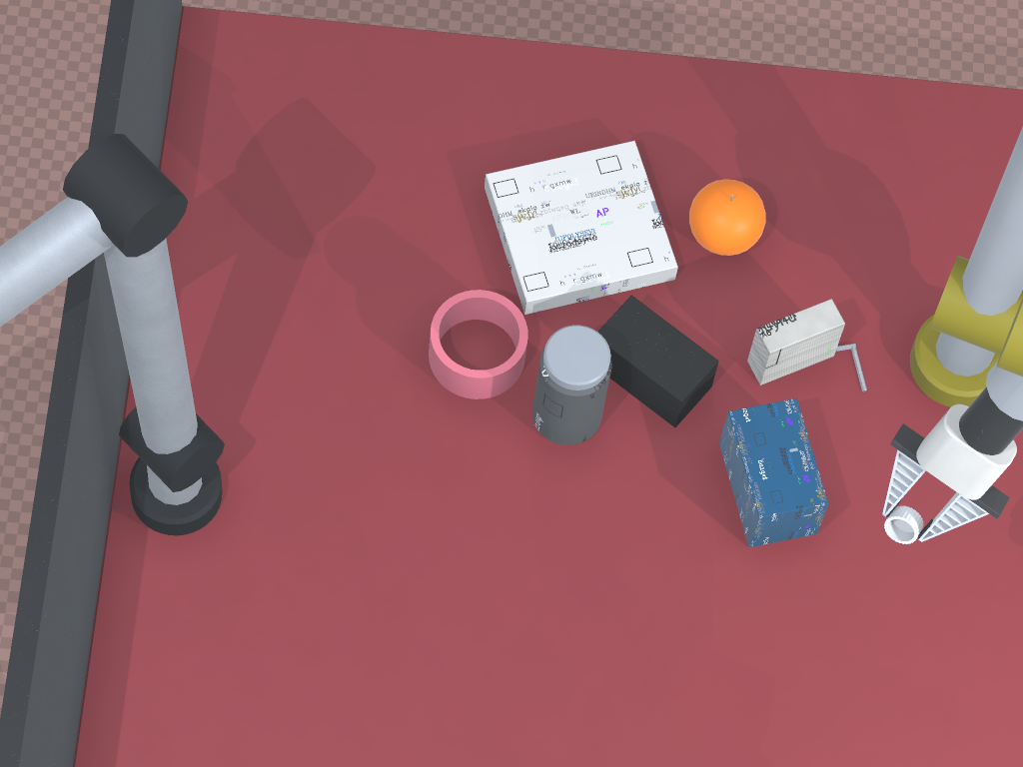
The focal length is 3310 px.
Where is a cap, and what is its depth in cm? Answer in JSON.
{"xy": [904, 524], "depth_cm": 273.1}
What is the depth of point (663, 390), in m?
3.082
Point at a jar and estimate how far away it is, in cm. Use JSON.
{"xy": [571, 384], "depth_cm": 299.2}
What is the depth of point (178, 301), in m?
3.153
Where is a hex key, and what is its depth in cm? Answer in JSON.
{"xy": [856, 363], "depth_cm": 316.2}
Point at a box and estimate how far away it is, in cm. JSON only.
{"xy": [773, 472], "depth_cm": 303.3}
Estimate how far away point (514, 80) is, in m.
3.276
